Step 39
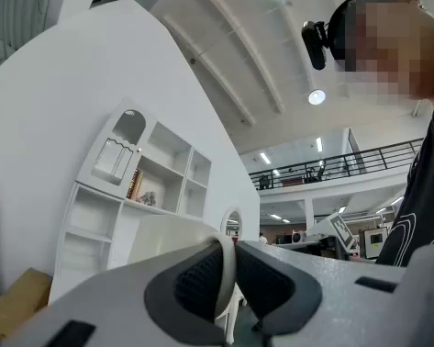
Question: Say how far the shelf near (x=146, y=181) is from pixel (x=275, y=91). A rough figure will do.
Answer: 17 feet.

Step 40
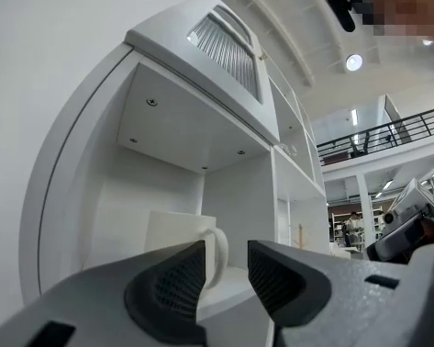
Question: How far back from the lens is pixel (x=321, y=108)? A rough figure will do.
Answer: 14 feet.

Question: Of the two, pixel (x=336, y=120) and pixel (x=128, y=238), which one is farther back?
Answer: Pixel (x=336, y=120).

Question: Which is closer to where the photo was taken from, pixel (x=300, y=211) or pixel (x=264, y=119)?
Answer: Pixel (x=264, y=119).

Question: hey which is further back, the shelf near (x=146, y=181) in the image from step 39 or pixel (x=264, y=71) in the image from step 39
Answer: Pixel (x=264, y=71) in the image from step 39.

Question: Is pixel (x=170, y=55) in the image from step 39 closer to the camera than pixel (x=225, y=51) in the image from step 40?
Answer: Nope.

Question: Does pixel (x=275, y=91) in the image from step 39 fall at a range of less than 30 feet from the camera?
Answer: Yep.

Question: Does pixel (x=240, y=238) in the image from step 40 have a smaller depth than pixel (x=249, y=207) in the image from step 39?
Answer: Yep.

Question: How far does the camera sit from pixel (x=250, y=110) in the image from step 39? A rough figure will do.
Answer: 18 feet.

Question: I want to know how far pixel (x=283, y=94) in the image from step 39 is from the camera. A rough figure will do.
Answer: 14 feet.

